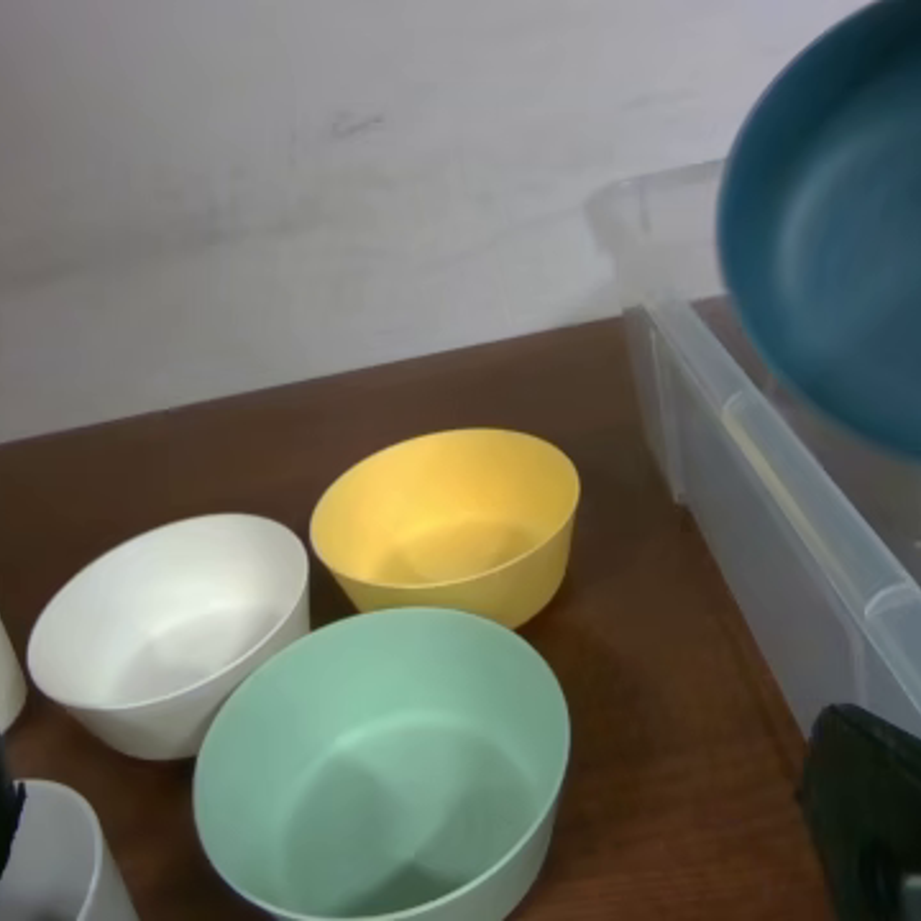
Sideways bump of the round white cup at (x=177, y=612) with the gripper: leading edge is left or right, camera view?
Left
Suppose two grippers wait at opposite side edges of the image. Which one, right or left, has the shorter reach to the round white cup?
Left
